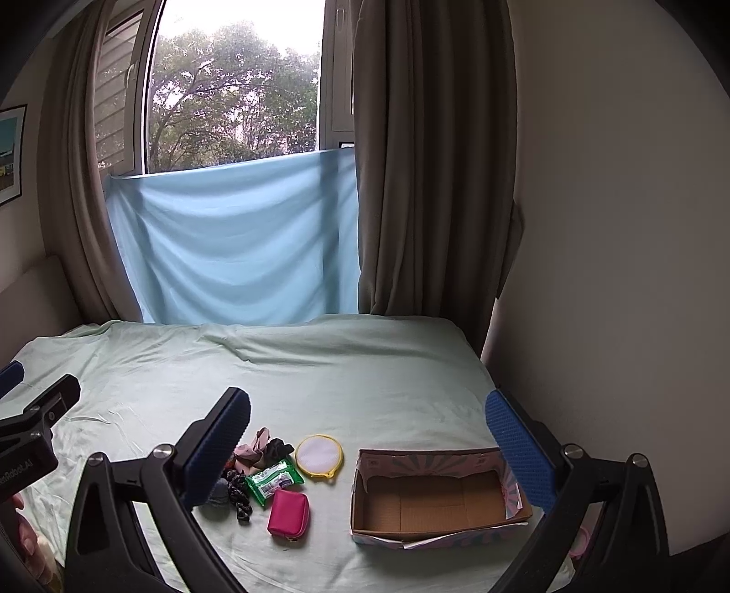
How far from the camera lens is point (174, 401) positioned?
613 millimetres

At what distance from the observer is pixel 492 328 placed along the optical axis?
97.8cm

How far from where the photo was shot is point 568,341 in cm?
56.4

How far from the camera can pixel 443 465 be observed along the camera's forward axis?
1.472ft

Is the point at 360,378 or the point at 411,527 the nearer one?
the point at 411,527

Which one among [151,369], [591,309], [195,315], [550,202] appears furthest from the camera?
[195,315]

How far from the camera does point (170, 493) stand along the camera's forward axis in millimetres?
46

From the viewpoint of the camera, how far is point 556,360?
23.94 inches

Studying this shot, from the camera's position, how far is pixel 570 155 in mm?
465

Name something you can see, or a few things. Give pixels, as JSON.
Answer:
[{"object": "wall", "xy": [616, 228]}]

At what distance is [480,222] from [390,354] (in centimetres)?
52.4

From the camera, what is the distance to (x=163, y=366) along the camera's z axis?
0.72m

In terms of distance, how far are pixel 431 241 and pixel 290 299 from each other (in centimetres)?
61.1

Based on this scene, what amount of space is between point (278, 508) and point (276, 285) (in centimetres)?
86.6

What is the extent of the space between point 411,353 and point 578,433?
0.53 m

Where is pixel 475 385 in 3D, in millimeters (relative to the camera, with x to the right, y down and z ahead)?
(293, 192, 688)

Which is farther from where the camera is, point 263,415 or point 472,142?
point 472,142

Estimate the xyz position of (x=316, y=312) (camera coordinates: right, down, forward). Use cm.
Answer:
(-20.7, -0.1, 118.3)
